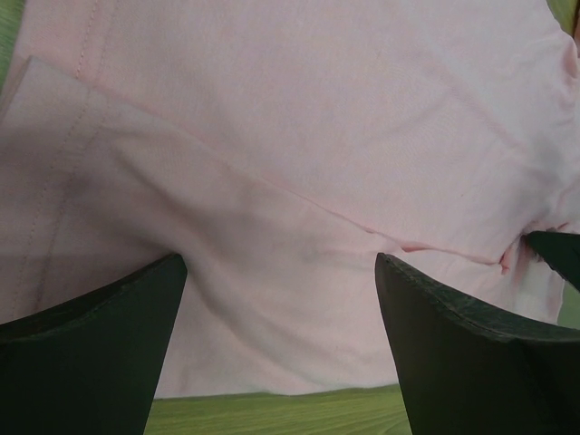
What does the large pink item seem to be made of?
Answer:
It seems to be made of soft, thin woven or knitted fabric.
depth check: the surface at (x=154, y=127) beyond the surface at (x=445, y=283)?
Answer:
No
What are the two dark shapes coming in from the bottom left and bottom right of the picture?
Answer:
They look like the black fingers of the gripper that is carrying the camera.
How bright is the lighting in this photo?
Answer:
The lighting is fairly dim, with the left side of the scene in darker shadow.
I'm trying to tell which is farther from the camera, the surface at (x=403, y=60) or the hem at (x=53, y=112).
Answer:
The surface at (x=403, y=60)
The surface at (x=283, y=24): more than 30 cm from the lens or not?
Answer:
No
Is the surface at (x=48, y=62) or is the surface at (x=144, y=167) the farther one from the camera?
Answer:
The surface at (x=144, y=167)
